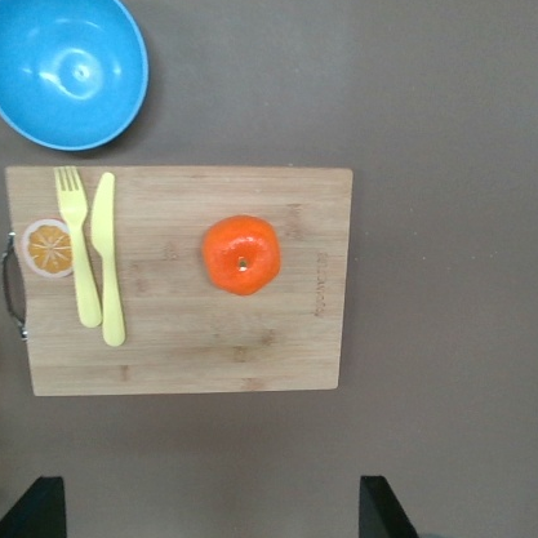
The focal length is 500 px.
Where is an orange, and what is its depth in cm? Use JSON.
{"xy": [239, 248], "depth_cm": 44.2}
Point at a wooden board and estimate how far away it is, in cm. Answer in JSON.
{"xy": [196, 337], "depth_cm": 52.3}
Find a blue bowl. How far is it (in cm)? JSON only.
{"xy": [58, 50], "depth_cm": 43.2}
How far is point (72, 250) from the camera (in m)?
0.479
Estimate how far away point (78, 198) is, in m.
0.468
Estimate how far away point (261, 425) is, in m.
0.576
